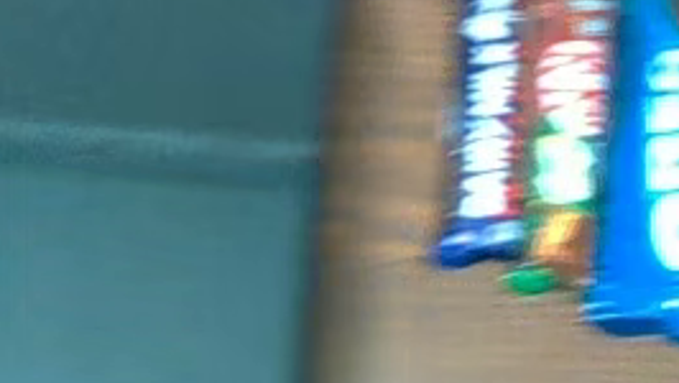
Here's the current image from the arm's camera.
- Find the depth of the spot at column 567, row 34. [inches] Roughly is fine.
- 14 inches
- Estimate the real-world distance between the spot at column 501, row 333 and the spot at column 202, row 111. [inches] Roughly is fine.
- 6 inches
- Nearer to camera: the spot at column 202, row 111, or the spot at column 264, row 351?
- the spot at column 202, row 111
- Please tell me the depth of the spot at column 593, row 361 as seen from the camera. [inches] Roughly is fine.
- 14 inches
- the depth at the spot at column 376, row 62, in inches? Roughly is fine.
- 15 inches
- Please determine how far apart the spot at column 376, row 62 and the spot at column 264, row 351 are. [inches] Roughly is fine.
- 5 inches
